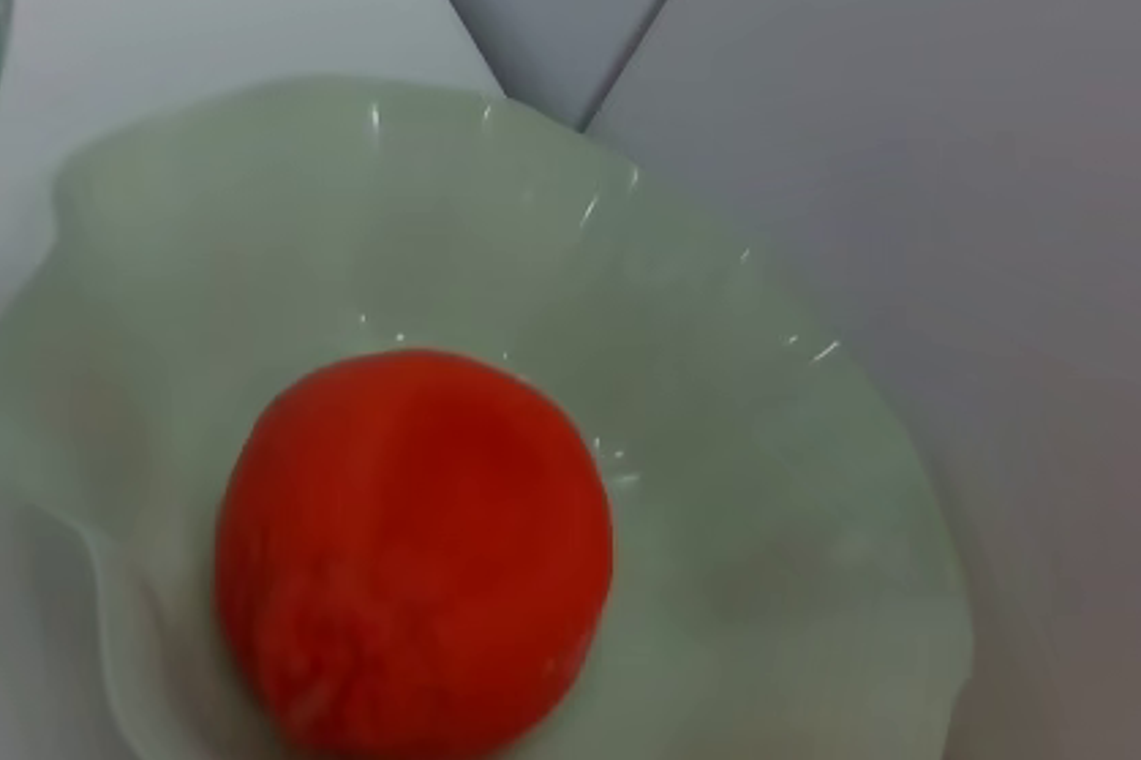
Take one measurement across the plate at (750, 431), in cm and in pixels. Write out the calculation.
True size ≈ 21.1 cm
Edge pixels: (26, 289), (943, 740)
Size in pixels = √((943 - 26)² + (740 - 289)²) = 1022 px
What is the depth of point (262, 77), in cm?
47.5
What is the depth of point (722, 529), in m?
0.40
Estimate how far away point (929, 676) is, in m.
0.36
